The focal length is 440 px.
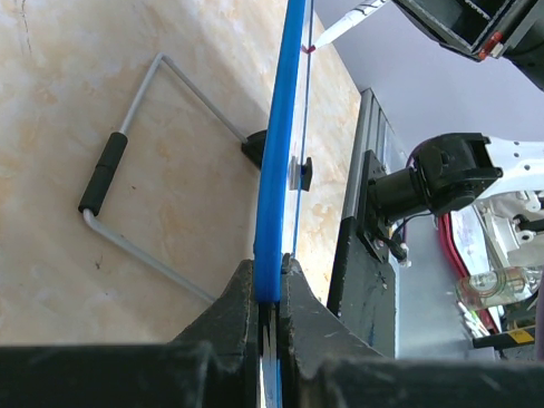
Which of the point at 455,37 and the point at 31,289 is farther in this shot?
the point at 455,37

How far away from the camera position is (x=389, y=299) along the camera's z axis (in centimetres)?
52.9

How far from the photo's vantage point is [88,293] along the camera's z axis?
20.3cm

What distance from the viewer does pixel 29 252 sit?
18.6cm

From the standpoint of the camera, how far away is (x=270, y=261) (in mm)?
97

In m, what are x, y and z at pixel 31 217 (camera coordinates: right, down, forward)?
(-0.108, 0.006, 0.193)

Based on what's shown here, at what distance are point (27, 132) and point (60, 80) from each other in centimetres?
4.2

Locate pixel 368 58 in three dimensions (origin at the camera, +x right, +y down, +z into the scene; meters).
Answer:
(0.175, -0.264, 0.797)

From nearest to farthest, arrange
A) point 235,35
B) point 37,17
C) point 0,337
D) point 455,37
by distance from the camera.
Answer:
1. point 0,337
2. point 37,17
3. point 455,37
4. point 235,35

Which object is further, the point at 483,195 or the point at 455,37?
the point at 483,195

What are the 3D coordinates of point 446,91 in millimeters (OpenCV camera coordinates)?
(326, -209, 818)

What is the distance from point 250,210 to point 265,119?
0.381ft

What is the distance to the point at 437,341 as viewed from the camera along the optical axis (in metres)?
0.652

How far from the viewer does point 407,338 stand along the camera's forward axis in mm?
548

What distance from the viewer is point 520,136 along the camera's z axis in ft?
2.812

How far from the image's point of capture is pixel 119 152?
0.245 metres

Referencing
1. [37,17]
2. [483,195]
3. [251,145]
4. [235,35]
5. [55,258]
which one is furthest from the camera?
[483,195]

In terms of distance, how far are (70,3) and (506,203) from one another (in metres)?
1.552

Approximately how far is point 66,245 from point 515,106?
84.9 cm

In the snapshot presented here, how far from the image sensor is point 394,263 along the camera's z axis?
597 mm

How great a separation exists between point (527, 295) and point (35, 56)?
846 mm

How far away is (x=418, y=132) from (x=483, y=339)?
16.33 inches

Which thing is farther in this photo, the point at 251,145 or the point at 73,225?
the point at 251,145
